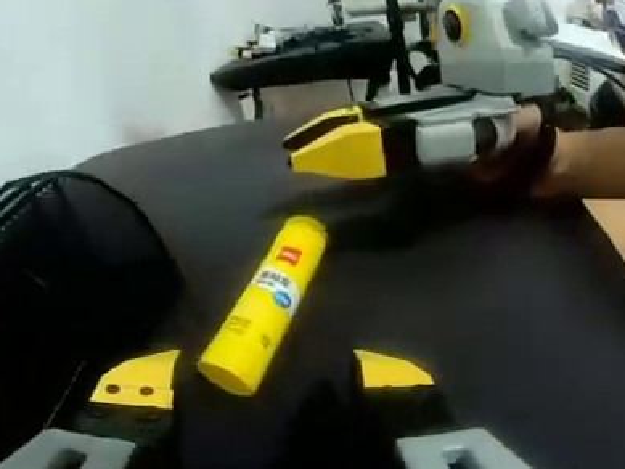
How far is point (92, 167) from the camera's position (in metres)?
0.477

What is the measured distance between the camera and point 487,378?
0.444ft

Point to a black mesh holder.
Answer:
(10, 318)

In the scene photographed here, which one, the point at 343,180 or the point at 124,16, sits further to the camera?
the point at 124,16

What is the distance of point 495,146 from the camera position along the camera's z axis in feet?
0.556

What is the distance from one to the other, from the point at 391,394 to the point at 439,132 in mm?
129

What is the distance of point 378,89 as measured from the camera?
1.095 meters

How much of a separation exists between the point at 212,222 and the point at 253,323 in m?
0.147

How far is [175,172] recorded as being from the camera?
0.383m

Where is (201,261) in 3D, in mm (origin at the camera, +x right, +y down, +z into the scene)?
(-81, 20, 240)

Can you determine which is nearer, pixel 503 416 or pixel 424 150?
pixel 503 416

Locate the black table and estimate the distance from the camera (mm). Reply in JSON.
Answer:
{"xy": [508, 349], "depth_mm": 144}

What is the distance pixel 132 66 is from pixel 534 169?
84.9 centimetres

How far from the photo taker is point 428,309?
6.93 inches

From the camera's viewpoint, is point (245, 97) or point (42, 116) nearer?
point (42, 116)

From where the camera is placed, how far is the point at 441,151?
0.546ft

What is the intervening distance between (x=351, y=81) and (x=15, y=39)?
1050 mm

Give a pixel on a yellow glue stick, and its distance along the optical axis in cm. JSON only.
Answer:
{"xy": [264, 326], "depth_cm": 15.6}

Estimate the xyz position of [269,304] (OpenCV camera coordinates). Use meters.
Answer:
(-0.021, 0.035, 0.164)

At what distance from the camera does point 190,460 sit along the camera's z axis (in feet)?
0.403
